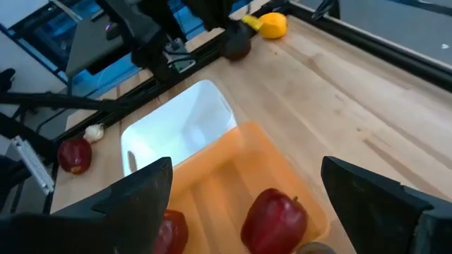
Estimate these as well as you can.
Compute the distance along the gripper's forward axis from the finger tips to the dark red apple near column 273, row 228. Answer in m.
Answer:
approx. 0.096 m
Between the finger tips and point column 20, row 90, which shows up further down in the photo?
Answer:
the finger tips
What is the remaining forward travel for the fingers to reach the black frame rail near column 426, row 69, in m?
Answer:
approx. 0.260 m
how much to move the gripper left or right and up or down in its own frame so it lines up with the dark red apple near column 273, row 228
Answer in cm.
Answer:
3.4 cm to the right, 13.2 cm down
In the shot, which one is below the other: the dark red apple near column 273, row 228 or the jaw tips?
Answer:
the dark red apple near column 273, row 228
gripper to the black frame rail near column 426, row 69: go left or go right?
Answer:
right
